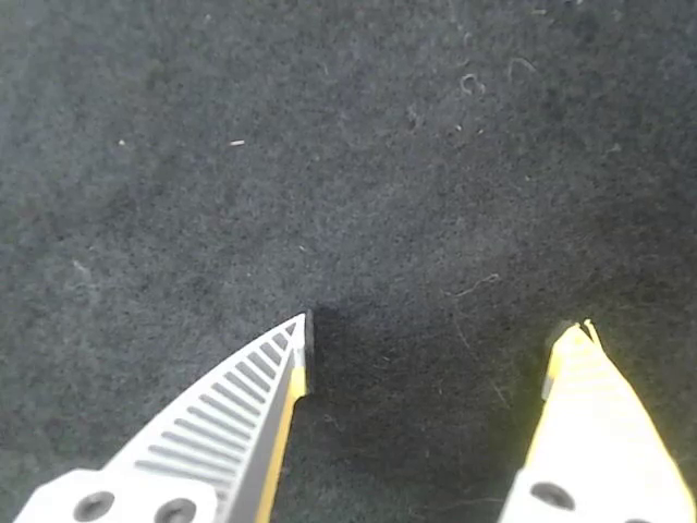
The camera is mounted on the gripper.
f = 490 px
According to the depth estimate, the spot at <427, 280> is 12 cm from the camera.
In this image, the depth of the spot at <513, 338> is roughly 12 cm.
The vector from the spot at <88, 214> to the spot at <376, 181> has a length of 7 cm.
